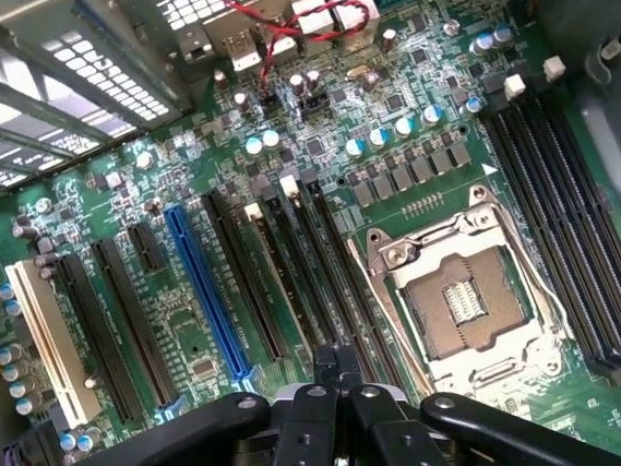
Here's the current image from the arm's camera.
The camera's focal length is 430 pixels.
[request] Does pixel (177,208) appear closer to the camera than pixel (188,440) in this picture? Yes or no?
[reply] No.
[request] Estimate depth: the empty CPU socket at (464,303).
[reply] 215 millimetres.
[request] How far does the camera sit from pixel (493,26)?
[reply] 219 millimetres.
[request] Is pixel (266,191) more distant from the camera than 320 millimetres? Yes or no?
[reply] No.
